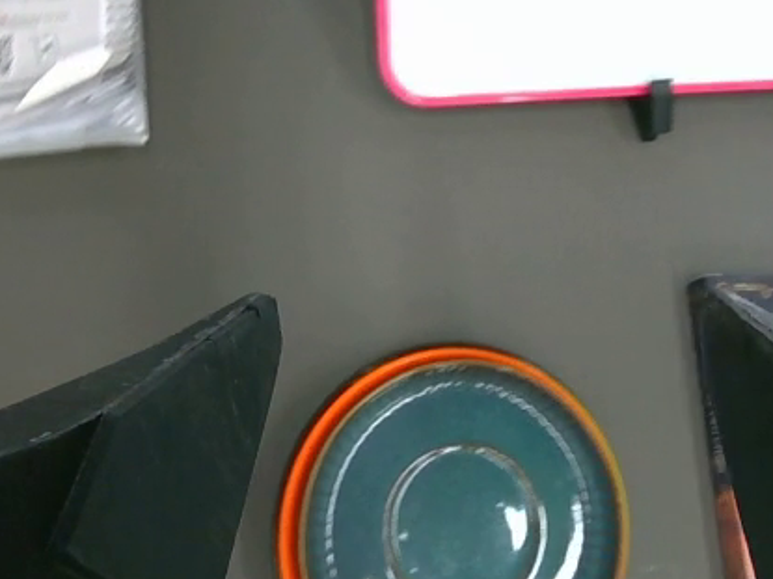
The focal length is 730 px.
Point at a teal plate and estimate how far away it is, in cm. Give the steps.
Pixel: (466, 512)
Edges: (304, 511), (623, 511)
Size in pixels = 623 - 304 = 319 px
True size ≈ 14.0 cm
Distance = focal length * true size / size in pixels = 730 * 14.0 / 319 = 32.0 cm
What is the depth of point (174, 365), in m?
0.10
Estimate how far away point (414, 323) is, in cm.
36.6
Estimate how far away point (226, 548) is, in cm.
12.1
